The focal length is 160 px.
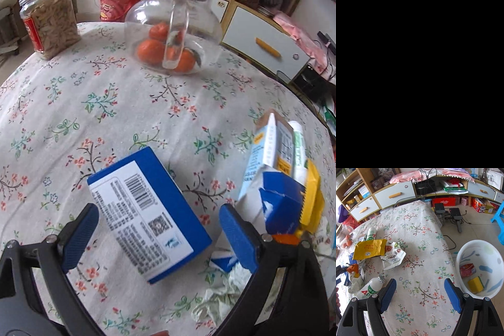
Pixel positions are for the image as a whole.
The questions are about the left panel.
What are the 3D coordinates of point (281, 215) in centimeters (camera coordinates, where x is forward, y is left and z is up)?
(10.1, -9.3, -3.9)

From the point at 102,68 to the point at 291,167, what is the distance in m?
0.262

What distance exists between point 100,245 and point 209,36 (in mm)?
257

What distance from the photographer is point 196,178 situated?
0.145 metres

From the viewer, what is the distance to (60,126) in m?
0.135

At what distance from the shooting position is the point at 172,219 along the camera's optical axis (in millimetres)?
105

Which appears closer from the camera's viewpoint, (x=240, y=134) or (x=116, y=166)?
(x=116, y=166)

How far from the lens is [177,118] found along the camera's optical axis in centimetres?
16.1

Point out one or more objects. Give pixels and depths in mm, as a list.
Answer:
- floral tablecloth [112,109]: 152 mm

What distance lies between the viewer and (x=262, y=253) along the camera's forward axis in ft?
0.203

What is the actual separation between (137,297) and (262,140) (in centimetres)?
19.8

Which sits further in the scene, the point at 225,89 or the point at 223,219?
the point at 225,89

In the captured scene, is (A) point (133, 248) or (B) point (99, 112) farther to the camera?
(B) point (99, 112)

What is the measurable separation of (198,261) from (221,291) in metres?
0.049

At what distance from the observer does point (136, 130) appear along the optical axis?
0.487 ft

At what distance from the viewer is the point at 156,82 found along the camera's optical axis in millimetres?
172

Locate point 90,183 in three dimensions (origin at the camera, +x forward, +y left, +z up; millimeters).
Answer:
(103, 55, -11)

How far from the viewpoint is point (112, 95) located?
0.157m
